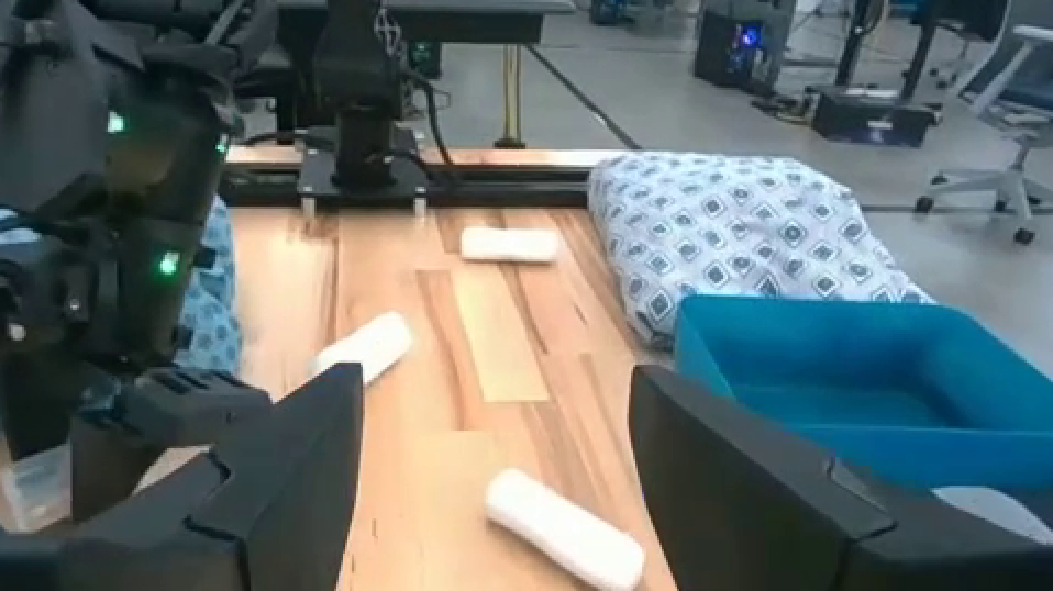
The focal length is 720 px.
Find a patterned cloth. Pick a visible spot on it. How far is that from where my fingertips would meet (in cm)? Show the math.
Where the fingertips would meet: pixel (512, 390), depth ≈ 10.9 cm
Patterned cloth: pixel (719, 222), depth ≈ 54.8 cm
Forward = object depth - fingertip depth = 54.8 - 10.9 = 43.9 cm
Right of the fingertips ≈ 20.2 cm
Down from the fingertips ≈ -5.4 cm
Straight-line distance = √(forward² + right² + down²) = √(43.9² + 20.2² + (-5.4)²) = 48.6 cm
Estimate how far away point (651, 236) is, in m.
0.541
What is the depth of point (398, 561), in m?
0.334
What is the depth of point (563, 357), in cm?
49.2
